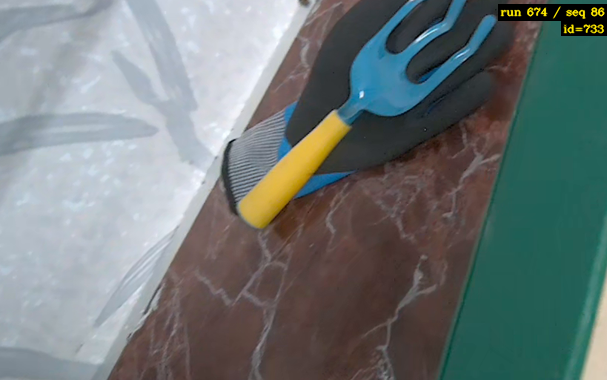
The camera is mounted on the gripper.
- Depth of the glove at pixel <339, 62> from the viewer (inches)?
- Estimated at 14.8 in.
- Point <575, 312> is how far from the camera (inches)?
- The camera is 2.5 in from point <575, 312>.
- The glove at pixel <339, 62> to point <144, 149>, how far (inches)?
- I get 7.4 in.
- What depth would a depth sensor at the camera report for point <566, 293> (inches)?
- Somewhere near 2.6 in.
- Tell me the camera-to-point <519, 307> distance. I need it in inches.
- Maybe 2.9 in.
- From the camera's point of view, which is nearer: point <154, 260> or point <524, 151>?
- Point <524, 151> is closer to the camera.
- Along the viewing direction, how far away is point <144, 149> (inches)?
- That's 18.5 in.
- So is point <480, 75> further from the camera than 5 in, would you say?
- yep
